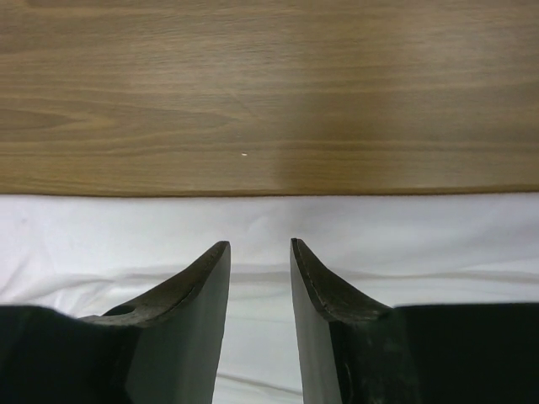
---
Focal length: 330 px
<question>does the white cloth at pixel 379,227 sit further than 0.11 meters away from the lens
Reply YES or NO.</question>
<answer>YES</answer>
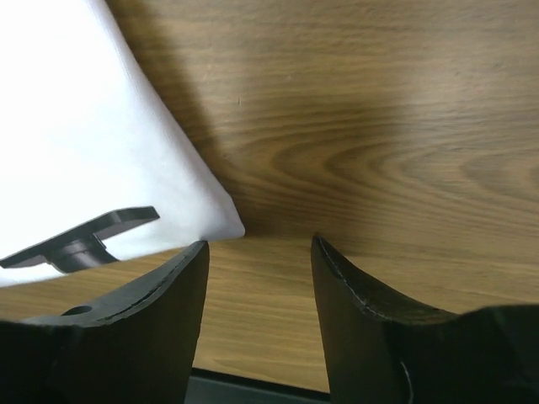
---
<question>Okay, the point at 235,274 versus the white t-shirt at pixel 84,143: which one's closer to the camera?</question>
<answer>The white t-shirt at pixel 84,143</answer>
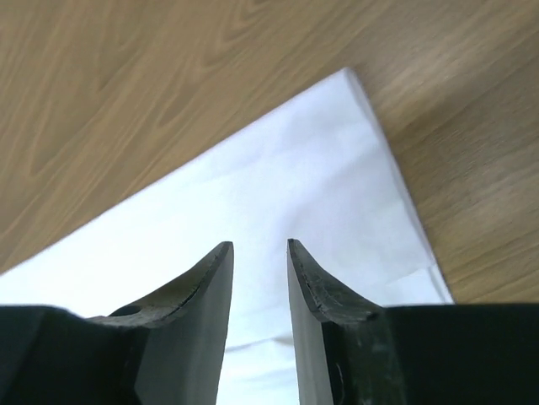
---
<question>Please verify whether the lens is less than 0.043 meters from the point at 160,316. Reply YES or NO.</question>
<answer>NO</answer>
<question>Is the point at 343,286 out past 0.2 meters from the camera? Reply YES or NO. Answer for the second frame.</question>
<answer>NO</answer>
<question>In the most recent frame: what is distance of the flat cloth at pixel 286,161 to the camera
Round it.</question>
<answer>Approximately 0.21 meters</answer>
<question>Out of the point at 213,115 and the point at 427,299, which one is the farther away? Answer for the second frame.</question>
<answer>The point at 427,299</answer>
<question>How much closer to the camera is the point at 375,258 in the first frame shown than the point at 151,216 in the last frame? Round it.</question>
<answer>0.08 meters</answer>
